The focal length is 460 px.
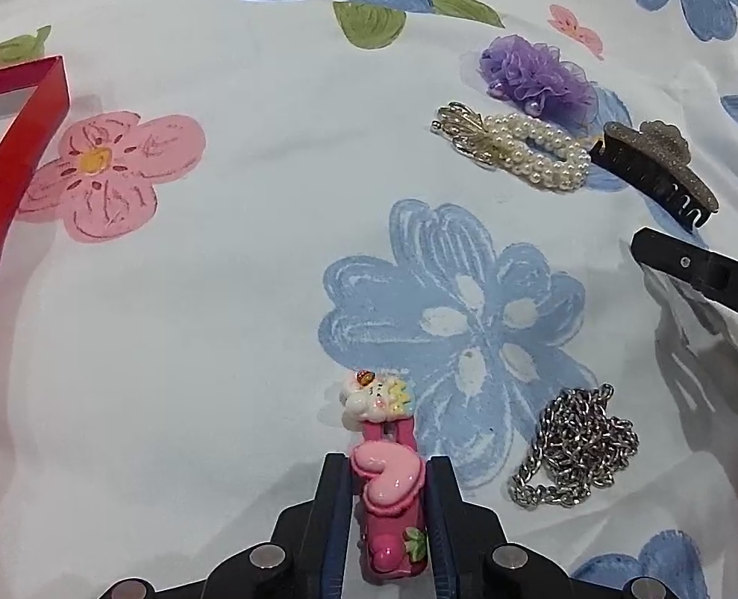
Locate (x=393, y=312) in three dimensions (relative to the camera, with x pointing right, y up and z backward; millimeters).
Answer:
(8, -4, -154)

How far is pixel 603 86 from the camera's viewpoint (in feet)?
1.049

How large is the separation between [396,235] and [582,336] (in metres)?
0.085

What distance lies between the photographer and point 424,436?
0.439 ft

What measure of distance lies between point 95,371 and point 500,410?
129 millimetres

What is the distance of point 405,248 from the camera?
169 millimetres

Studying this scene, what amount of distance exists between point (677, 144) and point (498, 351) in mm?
224

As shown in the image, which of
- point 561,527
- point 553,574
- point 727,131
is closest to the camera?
point 553,574

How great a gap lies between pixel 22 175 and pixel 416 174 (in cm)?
16.5

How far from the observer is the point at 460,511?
0.090 m

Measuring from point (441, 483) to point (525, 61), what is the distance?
0.870 feet

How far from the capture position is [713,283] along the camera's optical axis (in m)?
0.144

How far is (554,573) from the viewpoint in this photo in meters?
0.067

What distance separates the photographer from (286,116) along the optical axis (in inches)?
7.62

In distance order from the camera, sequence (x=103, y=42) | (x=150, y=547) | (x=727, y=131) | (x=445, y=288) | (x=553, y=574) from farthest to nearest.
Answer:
(x=727, y=131) > (x=103, y=42) > (x=445, y=288) > (x=150, y=547) > (x=553, y=574)

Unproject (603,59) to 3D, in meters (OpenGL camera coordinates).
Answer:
(0.248, 0.270, -0.405)

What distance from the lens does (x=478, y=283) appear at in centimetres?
17.0

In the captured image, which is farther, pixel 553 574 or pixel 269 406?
pixel 269 406

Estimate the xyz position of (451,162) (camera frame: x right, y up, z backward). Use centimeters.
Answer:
(3.7, 6.4, -20.4)

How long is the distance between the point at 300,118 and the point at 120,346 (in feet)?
0.413

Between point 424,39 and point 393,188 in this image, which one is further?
point 424,39

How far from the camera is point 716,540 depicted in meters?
0.121

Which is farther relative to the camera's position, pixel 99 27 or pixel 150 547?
pixel 99 27
